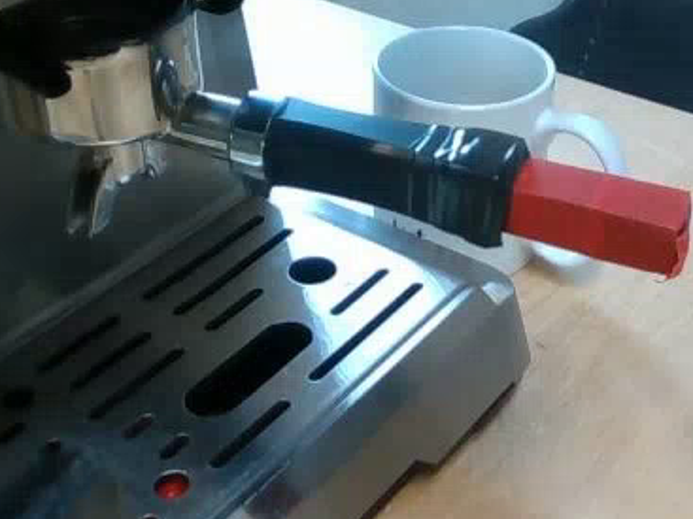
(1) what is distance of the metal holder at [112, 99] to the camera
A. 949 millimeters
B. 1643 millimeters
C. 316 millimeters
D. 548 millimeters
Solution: C.
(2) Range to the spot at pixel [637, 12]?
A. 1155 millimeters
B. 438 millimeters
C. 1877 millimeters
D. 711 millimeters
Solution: A.
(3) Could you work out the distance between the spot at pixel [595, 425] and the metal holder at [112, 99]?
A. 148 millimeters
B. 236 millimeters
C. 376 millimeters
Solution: B.
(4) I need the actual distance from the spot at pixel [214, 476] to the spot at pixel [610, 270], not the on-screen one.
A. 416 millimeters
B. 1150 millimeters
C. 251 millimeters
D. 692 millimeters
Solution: C.
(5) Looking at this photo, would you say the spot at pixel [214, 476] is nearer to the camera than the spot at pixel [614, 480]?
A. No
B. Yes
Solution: B.
